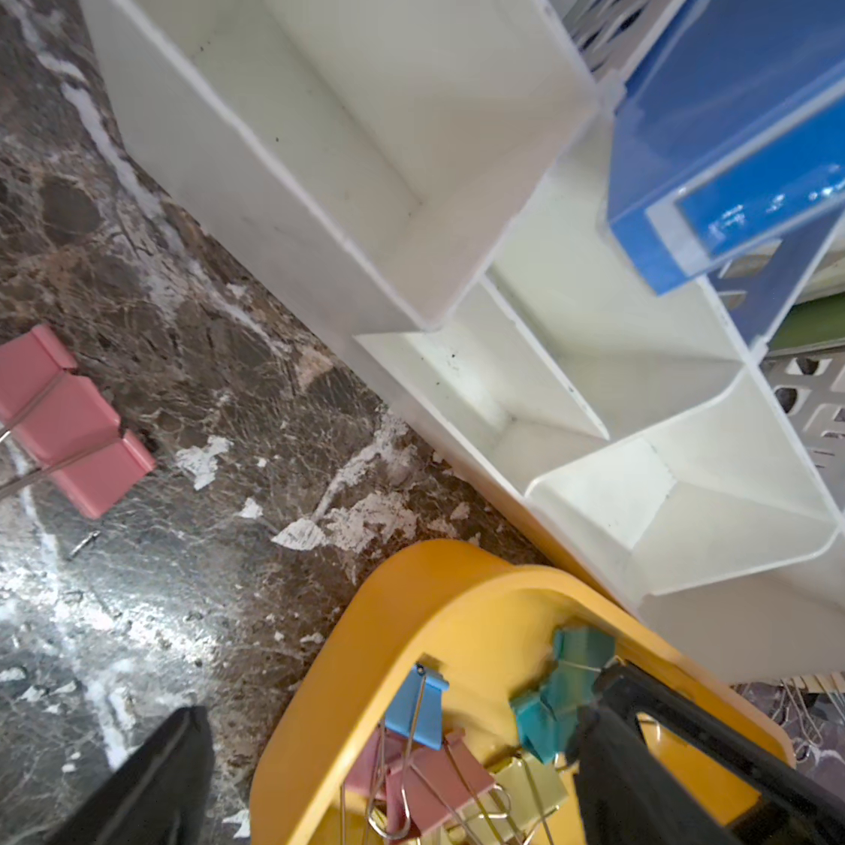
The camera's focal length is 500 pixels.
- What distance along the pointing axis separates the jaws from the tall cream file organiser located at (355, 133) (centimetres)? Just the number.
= 14
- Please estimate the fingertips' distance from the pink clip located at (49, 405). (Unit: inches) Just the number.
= 5
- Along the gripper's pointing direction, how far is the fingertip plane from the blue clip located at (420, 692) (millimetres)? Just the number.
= 81
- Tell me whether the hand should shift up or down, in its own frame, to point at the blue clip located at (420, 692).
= down
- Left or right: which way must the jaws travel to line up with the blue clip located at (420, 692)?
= right
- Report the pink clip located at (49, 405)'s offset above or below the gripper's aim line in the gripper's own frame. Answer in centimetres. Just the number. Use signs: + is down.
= -3
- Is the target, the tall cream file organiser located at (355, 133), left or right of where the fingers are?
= left
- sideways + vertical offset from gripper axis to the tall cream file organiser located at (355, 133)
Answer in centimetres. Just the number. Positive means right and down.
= (-1, -10)
